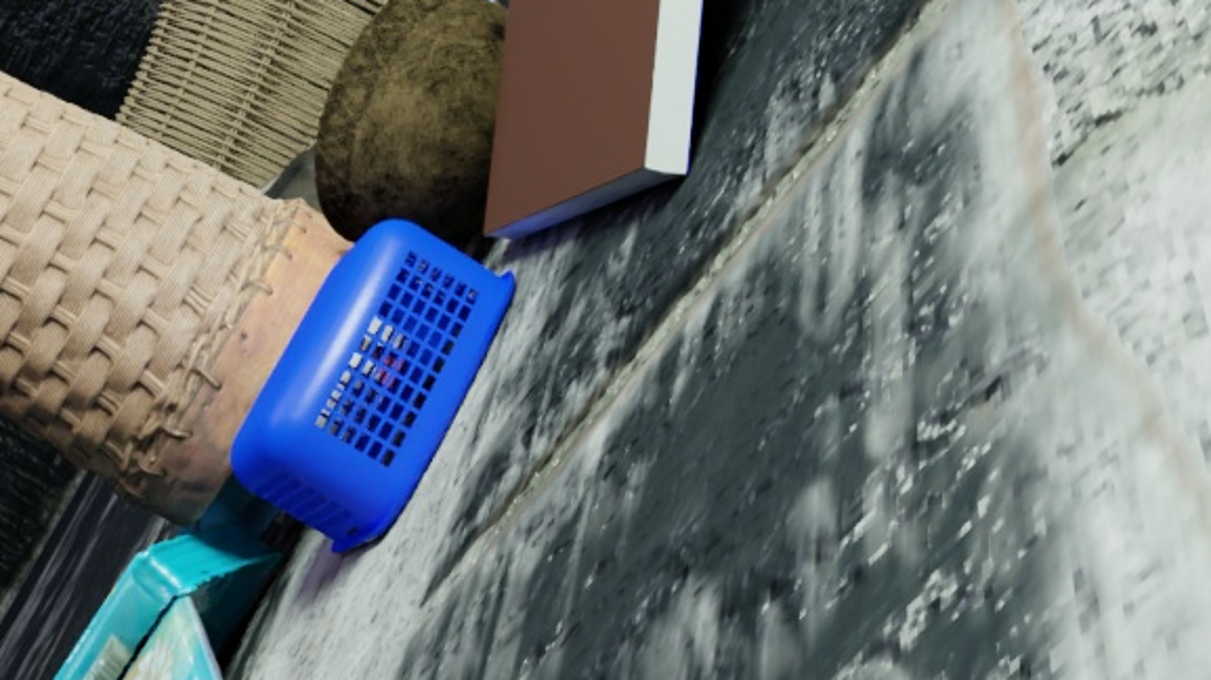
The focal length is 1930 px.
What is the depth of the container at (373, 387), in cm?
73.1
